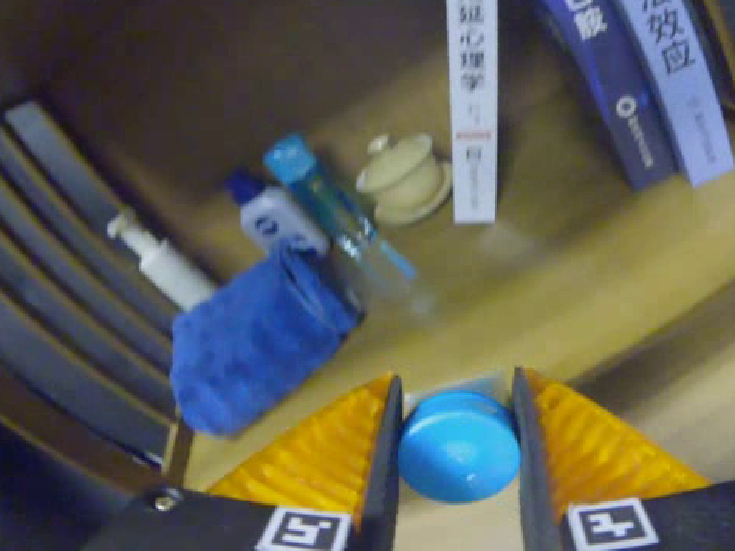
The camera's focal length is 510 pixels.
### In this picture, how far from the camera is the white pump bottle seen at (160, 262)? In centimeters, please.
46.9 centimeters or so.

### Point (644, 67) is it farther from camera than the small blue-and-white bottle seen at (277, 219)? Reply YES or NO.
NO

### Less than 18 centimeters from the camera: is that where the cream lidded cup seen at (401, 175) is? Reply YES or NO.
NO

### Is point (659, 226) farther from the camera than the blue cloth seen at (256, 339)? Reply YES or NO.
NO

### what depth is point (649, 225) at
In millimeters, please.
It's roughly 284 millimeters from the lens.

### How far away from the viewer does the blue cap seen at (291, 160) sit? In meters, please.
Estimated at 0.422 meters.

